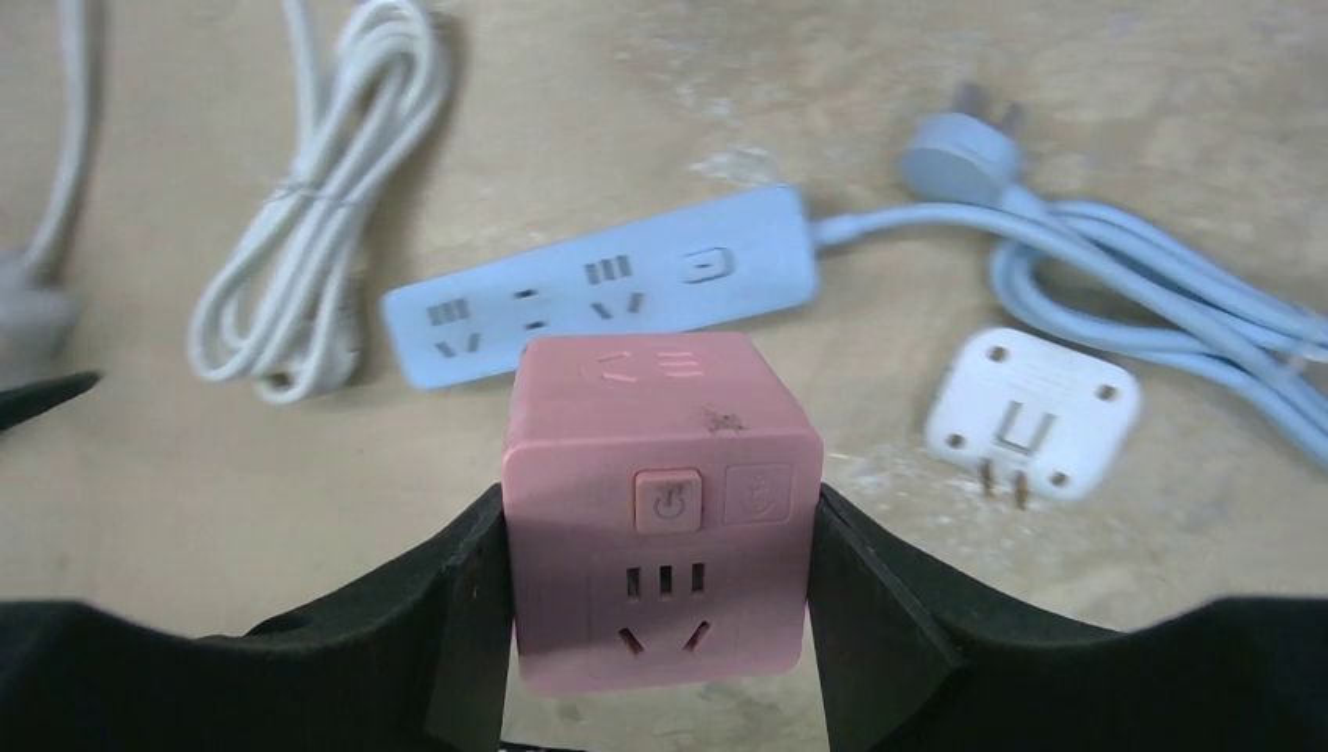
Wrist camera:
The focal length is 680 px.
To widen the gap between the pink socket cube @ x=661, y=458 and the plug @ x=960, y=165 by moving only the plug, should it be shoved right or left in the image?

right

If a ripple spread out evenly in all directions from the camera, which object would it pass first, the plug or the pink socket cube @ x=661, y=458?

the pink socket cube

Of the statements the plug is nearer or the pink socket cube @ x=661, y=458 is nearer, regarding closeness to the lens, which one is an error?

the plug is nearer

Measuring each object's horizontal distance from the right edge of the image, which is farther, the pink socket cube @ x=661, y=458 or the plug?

the pink socket cube

